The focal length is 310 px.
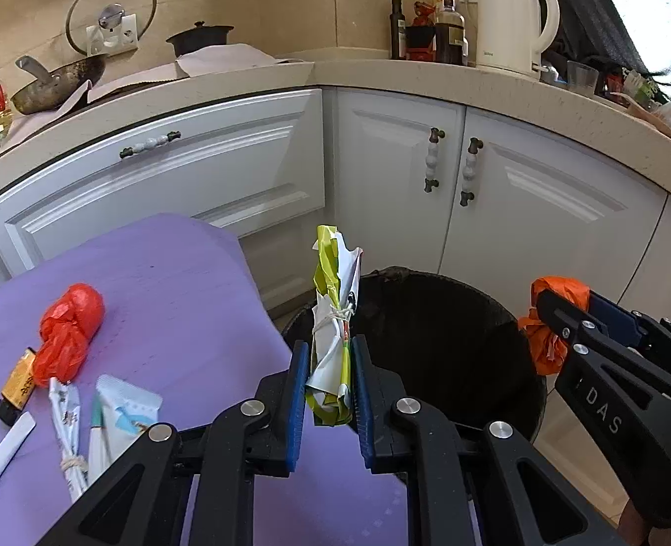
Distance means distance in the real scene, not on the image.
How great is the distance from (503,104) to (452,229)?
0.257 m

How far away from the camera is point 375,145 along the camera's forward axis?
1.947ft

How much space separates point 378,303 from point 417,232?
286 millimetres

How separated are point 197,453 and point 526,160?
480 millimetres

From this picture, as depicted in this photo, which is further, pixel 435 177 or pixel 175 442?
pixel 435 177

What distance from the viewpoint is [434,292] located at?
358mm

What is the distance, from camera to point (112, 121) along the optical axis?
15.41 inches

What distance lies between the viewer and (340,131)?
0.659 meters

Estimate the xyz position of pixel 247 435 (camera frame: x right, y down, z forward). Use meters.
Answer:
(-0.022, 0.041, 0.067)

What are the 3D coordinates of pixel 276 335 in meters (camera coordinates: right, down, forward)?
(-0.039, 0.041, 0.196)

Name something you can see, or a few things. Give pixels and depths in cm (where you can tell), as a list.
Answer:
- red plastic bag (70, 328): 15.6 cm
- white stick packet (5, 451)
- black trash bin (429, 332): 37.7 cm
- small brown bottle (18, 381)
- kettle (513, 20)

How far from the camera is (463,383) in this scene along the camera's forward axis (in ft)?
1.177

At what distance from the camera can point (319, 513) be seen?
10.6 centimetres

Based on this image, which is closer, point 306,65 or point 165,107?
point 165,107

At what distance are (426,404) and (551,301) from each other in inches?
4.21

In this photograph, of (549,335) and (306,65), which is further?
(306,65)

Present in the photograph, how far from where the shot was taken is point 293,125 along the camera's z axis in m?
0.608

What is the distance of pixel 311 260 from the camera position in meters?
0.920
